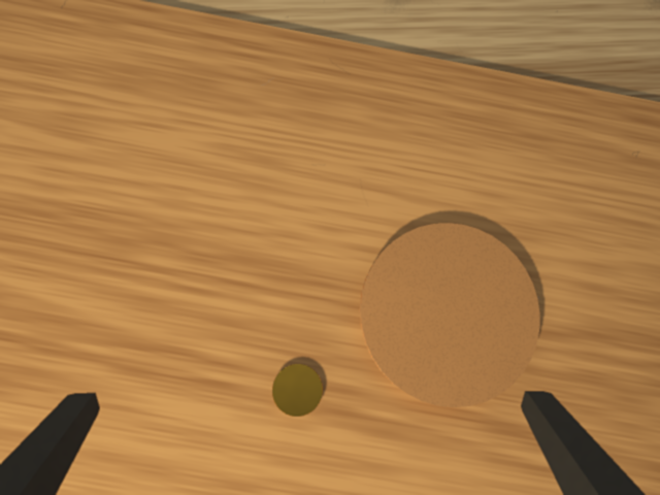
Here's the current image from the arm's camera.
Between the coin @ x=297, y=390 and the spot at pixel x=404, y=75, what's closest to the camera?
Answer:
Looks like the coin @ x=297, y=390.
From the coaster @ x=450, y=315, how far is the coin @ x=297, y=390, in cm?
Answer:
8.0 cm or so.
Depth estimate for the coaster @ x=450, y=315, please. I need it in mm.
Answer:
Approximately 203 mm.
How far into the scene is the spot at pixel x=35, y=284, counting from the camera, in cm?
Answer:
Roughly 19.8 cm.
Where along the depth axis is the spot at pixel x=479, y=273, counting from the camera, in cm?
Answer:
20.8 cm or so.
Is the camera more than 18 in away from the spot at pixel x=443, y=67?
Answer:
no
